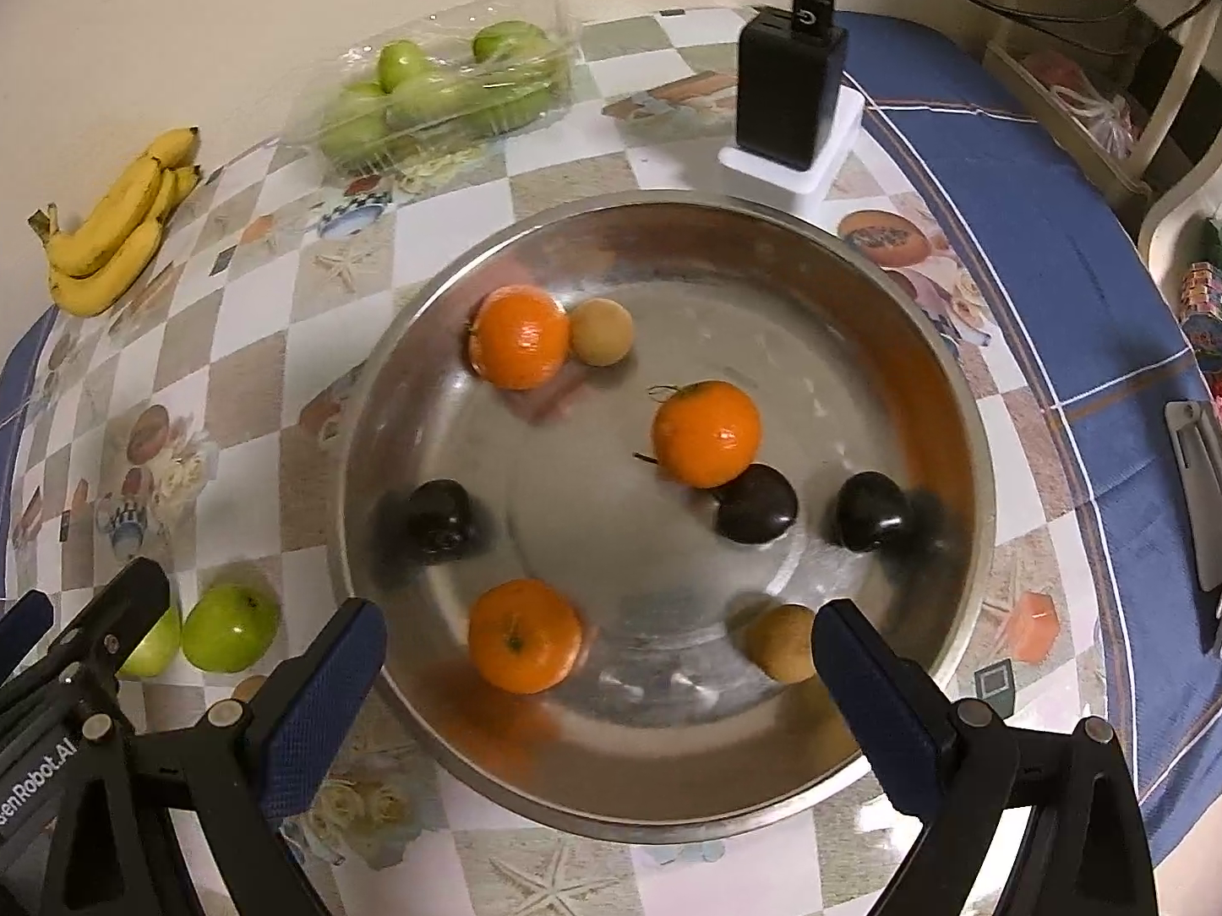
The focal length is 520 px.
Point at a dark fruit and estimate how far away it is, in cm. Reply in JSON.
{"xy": [759, 507], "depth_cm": 16.1}
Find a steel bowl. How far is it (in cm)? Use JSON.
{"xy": [665, 739], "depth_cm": 15.7}
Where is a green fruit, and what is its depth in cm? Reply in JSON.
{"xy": [233, 621], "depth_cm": 16.2}
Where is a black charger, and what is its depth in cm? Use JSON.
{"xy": [792, 57], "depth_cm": 14.1}
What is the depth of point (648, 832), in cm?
12.1
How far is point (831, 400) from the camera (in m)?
0.187
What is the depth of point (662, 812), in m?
0.127
